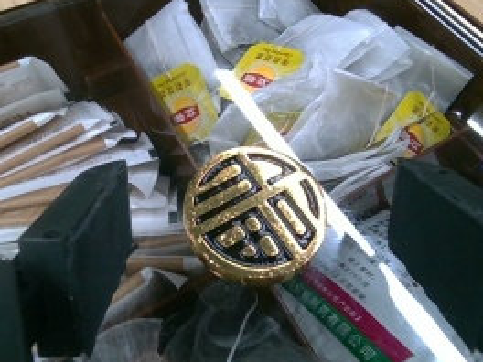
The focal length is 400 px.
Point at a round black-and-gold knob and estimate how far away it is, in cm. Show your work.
Position in the image: (255, 214)
Opposite edges: (254, 147), (254, 284)
Size in pixels = 284 - 147 = 137 px
Physical size ≈ 2.9 cm
Depth = focal length × physical size / size in pixels = 400 × 2.9 / 137 = 8.5 cm
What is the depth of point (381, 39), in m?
0.165
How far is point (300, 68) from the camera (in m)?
0.149
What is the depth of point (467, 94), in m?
0.169
